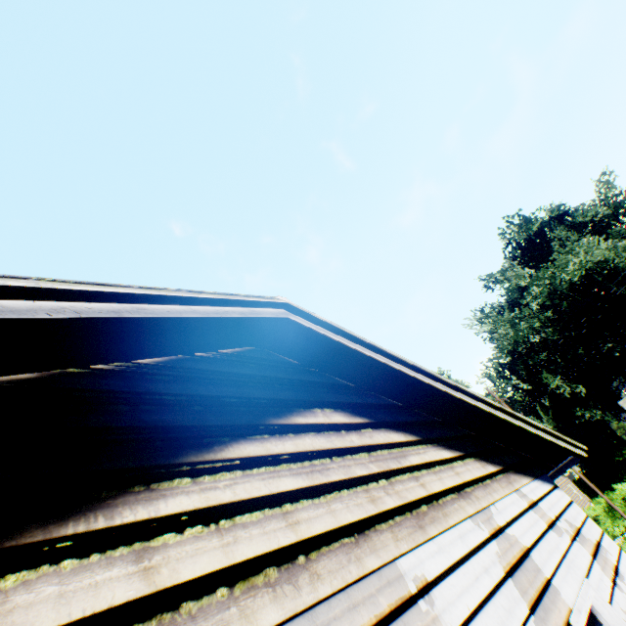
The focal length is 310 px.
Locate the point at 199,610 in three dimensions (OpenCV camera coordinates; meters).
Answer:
(-0.50, 1.30, 1.37)

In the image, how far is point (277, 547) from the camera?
178cm

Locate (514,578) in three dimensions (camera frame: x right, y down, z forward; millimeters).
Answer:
(1747, 2308, 2721)

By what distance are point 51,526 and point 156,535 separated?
43 cm

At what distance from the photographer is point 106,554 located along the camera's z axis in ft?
4.42

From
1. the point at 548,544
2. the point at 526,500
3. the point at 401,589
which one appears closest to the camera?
the point at 401,589

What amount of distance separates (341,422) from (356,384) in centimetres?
90

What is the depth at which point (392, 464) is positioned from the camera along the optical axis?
307cm

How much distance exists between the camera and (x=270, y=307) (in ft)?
10.1

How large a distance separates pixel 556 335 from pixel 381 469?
2273 inches

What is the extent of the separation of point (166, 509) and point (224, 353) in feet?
4.92

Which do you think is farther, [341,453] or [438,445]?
[438,445]

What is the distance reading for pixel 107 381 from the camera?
2020mm

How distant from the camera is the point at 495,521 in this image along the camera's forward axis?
3281 mm

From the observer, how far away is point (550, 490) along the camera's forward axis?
489 centimetres

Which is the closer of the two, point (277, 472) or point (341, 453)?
point (277, 472)

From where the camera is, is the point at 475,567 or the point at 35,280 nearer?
the point at 35,280

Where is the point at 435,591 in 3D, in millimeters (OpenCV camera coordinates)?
(844, 1914, 2152)

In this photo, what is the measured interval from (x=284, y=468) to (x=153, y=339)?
1.33m

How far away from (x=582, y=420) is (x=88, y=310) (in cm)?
6065

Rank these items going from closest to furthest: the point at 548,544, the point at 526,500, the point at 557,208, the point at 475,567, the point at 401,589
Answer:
the point at 401,589, the point at 475,567, the point at 548,544, the point at 526,500, the point at 557,208

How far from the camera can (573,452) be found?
5.67 meters

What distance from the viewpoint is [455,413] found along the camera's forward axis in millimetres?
4668
